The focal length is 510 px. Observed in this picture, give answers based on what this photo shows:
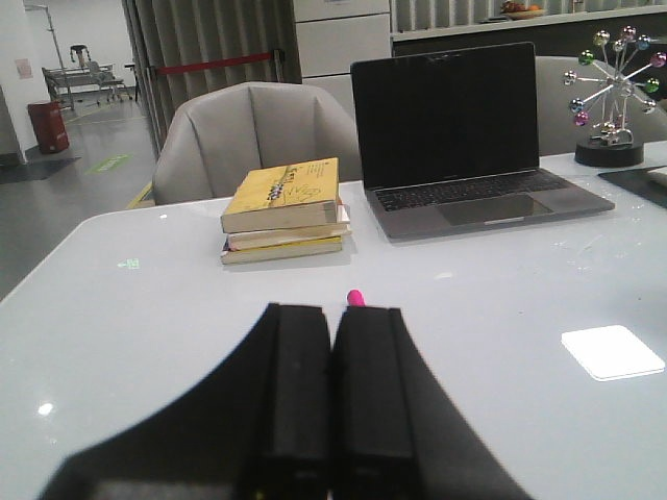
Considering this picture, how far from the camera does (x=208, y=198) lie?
1134mm

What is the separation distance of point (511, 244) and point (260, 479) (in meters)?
0.590

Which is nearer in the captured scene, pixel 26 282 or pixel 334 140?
pixel 26 282

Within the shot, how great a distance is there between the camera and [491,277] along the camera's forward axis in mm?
544

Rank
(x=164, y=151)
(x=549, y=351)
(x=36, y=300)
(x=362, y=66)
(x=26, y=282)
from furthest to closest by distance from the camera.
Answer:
(x=164, y=151) > (x=362, y=66) > (x=26, y=282) > (x=36, y=300) > (x=549, y=351)

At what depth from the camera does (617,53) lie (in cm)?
87.6

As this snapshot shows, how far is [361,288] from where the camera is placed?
0.552 meters

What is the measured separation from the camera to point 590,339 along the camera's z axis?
16.84 inches

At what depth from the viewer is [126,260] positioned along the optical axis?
2.229 feet

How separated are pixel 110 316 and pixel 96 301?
0.144 ft

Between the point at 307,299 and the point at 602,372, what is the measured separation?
0.912ft

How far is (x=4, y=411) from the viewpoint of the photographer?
0.417 meters

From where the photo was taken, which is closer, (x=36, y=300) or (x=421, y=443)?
(x=421, y=443)

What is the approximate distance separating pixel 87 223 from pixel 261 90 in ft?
1.679

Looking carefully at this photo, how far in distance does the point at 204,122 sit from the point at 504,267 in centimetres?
79.4

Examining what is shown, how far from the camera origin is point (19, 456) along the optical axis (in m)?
0.367

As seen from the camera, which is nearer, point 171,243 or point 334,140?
point 171,243

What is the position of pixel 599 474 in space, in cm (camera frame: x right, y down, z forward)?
(15.8, 14.7, 30.6)

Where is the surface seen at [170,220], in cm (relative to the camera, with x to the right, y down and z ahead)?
(-26.3, -1.1, 82.0)

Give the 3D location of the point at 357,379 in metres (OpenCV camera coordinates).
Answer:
(0.004, 0.026, 0.087)

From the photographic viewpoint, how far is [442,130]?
836mm

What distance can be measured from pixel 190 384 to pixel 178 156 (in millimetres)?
742

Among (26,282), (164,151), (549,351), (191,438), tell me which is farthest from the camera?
(164,151)
